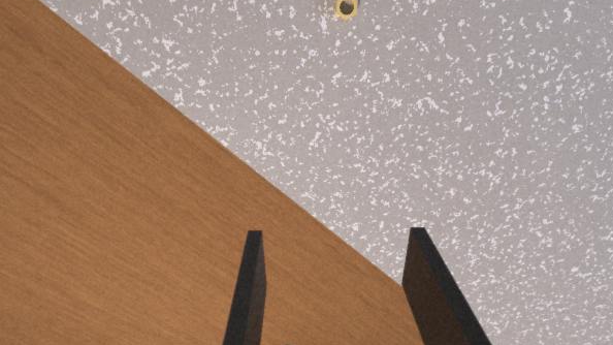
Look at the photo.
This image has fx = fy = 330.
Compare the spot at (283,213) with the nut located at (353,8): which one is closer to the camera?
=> nut located at (353,8)
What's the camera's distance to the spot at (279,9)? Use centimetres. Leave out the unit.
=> 21.1
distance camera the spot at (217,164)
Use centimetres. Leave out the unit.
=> 109.6
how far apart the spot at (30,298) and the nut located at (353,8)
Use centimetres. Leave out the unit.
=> 176.3
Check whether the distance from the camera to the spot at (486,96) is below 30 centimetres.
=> Yes.
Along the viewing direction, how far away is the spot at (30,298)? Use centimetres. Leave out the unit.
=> 135.2
